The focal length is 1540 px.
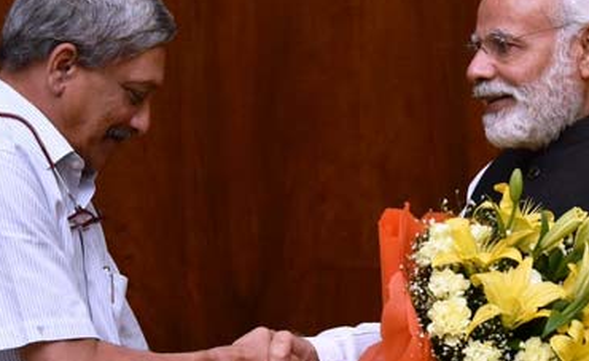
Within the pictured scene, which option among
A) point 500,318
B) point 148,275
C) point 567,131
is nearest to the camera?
point 500,318

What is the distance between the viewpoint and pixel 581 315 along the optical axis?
2.64 metres

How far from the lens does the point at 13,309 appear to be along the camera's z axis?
266 cm

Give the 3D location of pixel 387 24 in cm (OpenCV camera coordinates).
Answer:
(29, -49, 486)

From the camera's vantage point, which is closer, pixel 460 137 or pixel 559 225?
pixel 559 225

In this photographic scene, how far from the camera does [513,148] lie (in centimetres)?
336

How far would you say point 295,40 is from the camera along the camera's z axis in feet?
16.0

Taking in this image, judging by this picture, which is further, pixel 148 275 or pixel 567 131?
pixel 148 275

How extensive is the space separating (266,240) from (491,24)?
1794mm

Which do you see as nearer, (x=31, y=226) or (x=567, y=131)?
(x=31, y=226)

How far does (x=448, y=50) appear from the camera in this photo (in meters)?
4.86

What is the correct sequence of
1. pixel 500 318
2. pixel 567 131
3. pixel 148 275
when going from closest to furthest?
pixel 500 318 → pixel 567 131 → pixel 148 275

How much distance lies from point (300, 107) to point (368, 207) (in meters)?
0.38

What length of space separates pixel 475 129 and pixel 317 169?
51 cm

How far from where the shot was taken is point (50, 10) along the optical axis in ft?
9.64

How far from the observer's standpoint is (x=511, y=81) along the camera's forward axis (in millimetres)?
3211

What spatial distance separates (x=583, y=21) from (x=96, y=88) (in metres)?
1.01

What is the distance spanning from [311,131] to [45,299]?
2.29 metres

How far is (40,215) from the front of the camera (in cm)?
274

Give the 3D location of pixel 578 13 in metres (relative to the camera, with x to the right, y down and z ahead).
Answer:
(0.59, -0.35, 3.18)

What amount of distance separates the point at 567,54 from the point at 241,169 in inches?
71.4

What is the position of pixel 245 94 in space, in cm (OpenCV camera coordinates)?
(-15, -27, 481)

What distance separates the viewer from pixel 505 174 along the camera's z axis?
11.1 ft
